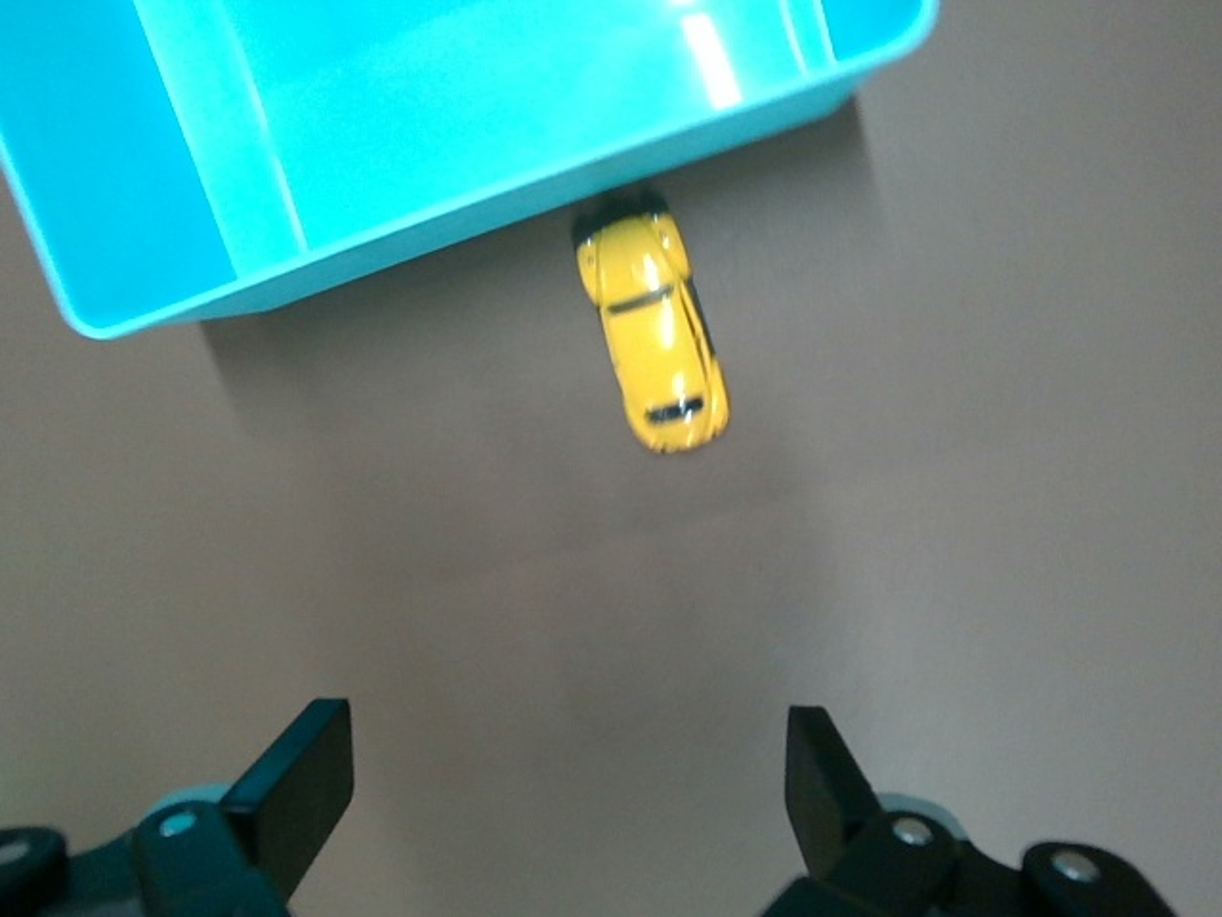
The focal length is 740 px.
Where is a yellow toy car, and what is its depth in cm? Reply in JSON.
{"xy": [634, 266], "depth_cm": 31.6}
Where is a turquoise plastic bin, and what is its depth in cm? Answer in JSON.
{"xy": [214, 157], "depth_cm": 35.0}
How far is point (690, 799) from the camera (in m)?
0.396
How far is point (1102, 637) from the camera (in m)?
0.354
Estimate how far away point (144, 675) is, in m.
0.423
